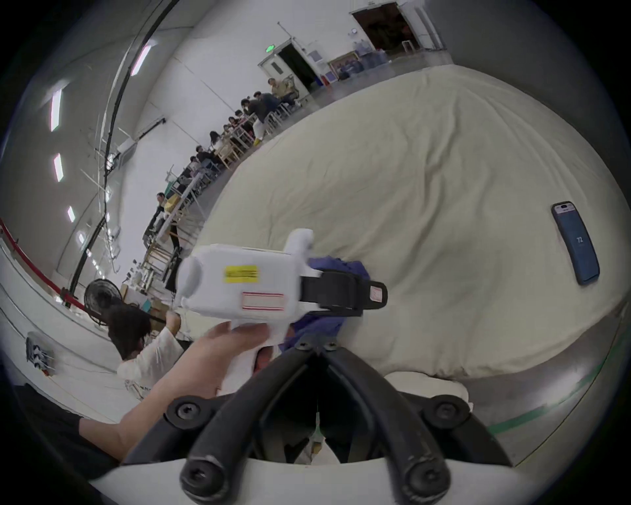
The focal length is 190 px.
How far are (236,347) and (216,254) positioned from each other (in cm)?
8.5

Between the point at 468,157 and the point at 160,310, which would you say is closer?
the point at 468,157

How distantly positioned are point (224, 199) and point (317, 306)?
1.27 m

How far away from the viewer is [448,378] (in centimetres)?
17.5

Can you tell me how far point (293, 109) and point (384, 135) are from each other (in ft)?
18.64

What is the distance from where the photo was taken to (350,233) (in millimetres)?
396

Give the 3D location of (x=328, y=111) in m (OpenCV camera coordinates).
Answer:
(0.082, -0.868, 0.940)

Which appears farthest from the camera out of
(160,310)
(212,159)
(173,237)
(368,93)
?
(212,159)

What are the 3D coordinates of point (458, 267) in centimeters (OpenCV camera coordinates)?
(22.5, 2.3, 23.8)

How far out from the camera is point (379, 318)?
279mm

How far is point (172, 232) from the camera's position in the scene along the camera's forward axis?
3432mm

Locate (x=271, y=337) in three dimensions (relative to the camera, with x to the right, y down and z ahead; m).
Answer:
(-0.041, 0.080, 0.163)

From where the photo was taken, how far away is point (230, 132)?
4.44 m

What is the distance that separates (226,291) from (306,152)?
77.6 cm

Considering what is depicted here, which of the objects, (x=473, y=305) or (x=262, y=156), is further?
(x=262, y=156)

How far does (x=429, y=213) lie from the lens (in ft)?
1.00

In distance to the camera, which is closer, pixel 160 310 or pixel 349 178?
pixel 349 178

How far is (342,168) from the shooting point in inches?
20.92

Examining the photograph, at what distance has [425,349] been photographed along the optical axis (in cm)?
21.6

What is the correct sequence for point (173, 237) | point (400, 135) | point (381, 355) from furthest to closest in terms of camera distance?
point (173, 237) > point (400, 135) > point (381, 355)

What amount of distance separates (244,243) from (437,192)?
2.045ft

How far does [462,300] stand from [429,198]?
20.7 cm

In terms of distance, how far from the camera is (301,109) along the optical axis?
13.349 feet
